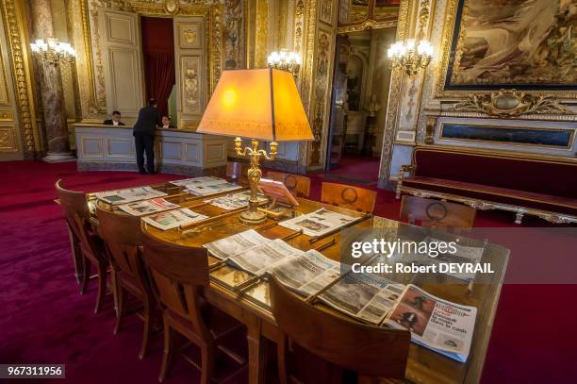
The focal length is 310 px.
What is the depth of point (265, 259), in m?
1.349
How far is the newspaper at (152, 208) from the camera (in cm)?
193.1
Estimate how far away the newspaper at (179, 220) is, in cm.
175.2
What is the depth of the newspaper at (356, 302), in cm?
109.6
